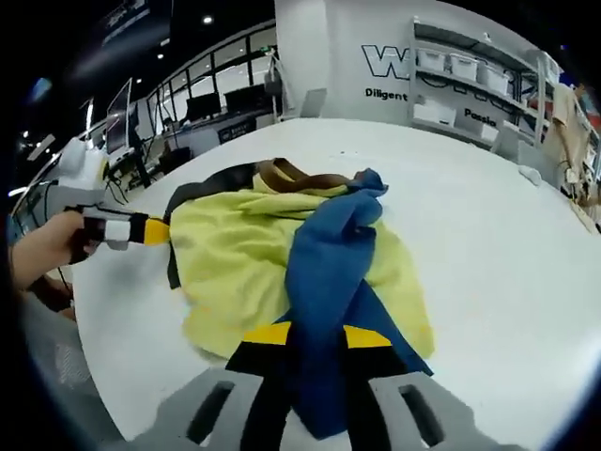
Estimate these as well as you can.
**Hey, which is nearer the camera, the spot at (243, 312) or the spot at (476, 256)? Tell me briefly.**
the spot at (243, 312)

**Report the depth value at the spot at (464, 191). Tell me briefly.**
Maybe 288 millimetres.

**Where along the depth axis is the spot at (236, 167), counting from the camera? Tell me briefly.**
256 millimetres or so.

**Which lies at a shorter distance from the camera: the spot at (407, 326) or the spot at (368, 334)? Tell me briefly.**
The spot at (368, 334), it seems.

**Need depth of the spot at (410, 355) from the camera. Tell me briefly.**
Roughly 109 millimetres.

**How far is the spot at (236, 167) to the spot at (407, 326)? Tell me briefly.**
Estimated: 276 millimetres.

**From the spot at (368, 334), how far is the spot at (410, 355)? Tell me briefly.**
Close to 52 millimetres.

